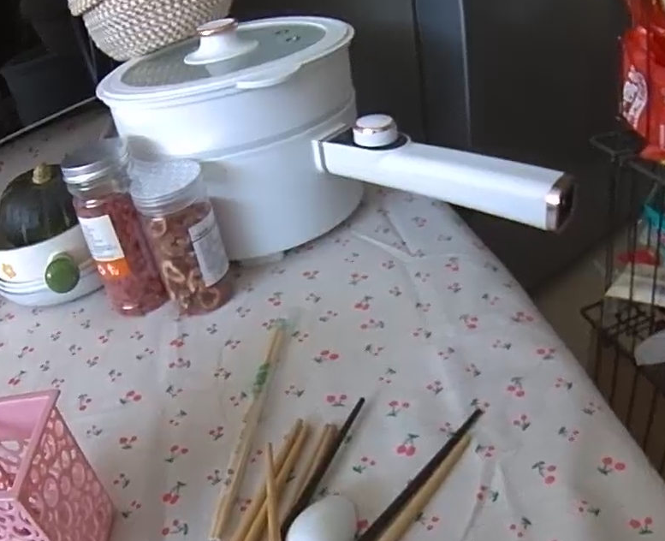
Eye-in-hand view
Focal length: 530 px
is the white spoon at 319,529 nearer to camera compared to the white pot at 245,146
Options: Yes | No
Yes
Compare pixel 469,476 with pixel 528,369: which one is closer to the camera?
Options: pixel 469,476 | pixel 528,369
pixel 469,476
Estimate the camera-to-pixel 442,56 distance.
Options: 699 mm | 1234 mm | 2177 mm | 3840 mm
699 mm
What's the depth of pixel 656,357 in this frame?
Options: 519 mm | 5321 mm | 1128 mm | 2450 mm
519 mm
